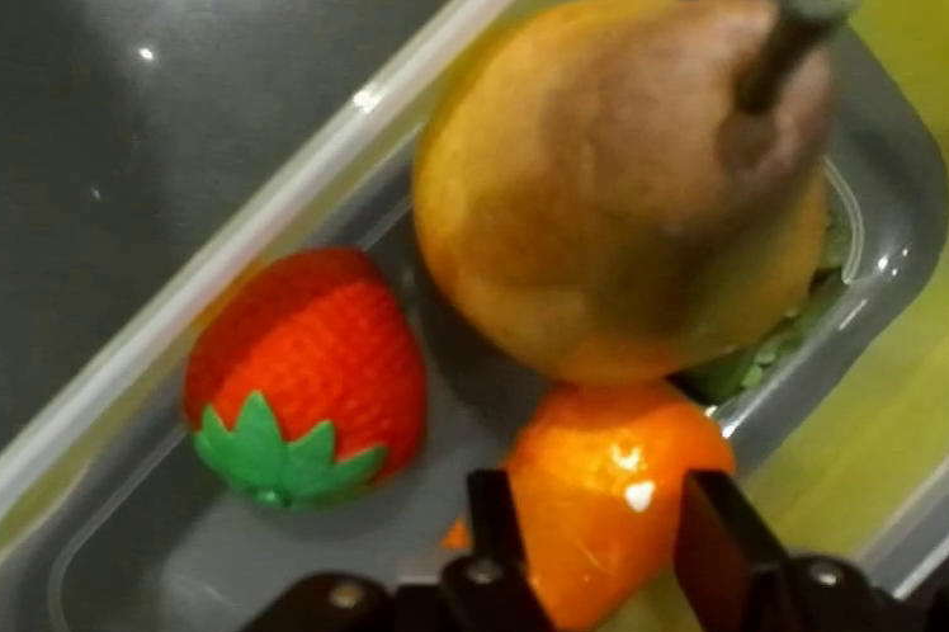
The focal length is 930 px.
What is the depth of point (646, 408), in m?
0.17
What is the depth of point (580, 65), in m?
0.13
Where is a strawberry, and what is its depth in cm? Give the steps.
Pixel: (302, 396)
Edges: (194, 439), (410, 331)
Apparent size = sqrt((410 - 194)**2 + (439 - 331)**2) = 241 px
Actual size ~ 4.2 cm
Depth = focal length * actual size / apparent size = 930 * 4.2 / 241 = 16.2 cm
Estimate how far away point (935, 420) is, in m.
0.19
